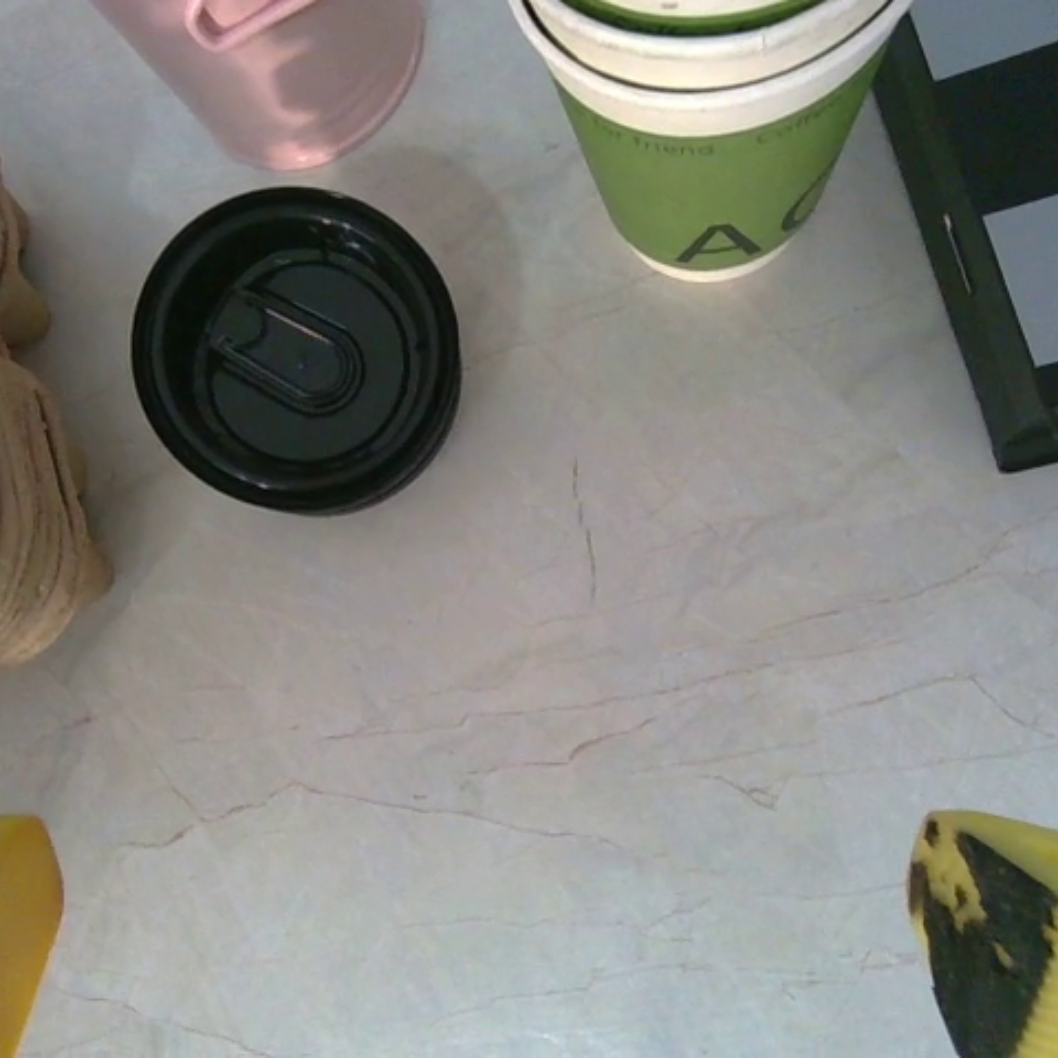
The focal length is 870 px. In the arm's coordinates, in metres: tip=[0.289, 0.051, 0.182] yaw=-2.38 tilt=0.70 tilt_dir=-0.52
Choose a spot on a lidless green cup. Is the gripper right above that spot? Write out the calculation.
Lidless green cup: at (710, 133)
Going straight down, the gripper lands at: (617, 766)
Gap right in the picture ≈ 0.034 m
Gap up in the picture ≈ 0.136 m
Picture right, in the arm's axes = (cos(yaw), sin(yaw)) = (cos(-2.38), sin(-2.38)) = (-0.724, -0.690)
Picture up, in the arm's axes = (-sin(yaw), cos(yaw)) = (0.690, -0.724)
Move = gap right * picture right + gap up * picture up = 0.034 * (-0.724, -0.690) + 0.136 * (0.690, -0.724) = (0.069, -0.122) m
New position = tip + move = (0.289, 0.051) + (0.069, -0.122) = (0.358, -0.071) m
Length of the move = sqrt(0.069^2 + (-0.122)^2) = 0.140 m
Lined up (within 0.02 m)? 0.140 >= 0.02, so no
